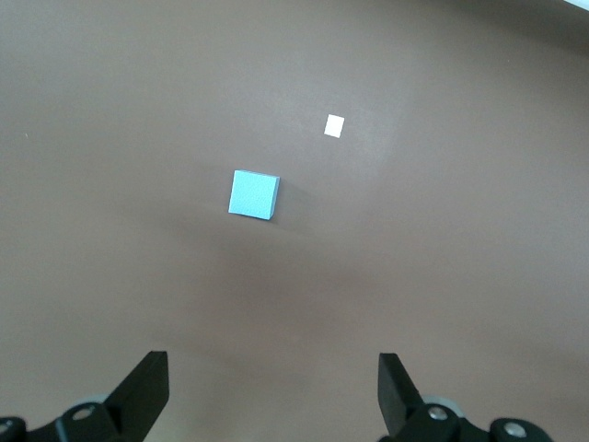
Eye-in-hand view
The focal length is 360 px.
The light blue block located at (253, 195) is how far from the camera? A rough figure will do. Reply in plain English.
50 centimetres from the camera.

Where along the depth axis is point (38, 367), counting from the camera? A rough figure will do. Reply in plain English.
It's about 61 centimetres away.

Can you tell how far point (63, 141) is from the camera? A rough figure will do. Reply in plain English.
Close to 55 centimetres.

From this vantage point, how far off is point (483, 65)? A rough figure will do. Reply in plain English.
It's roughly 52 centimetres from the lens.

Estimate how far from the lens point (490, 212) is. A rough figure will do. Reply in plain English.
I'd estimate 56 centimetres.

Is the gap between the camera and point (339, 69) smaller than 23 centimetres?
Nope.

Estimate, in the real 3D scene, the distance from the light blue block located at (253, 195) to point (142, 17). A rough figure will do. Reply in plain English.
Roughly 31 centimetres in a straight line.

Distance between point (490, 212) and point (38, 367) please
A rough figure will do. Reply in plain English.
Straight line: 80 centimetres.

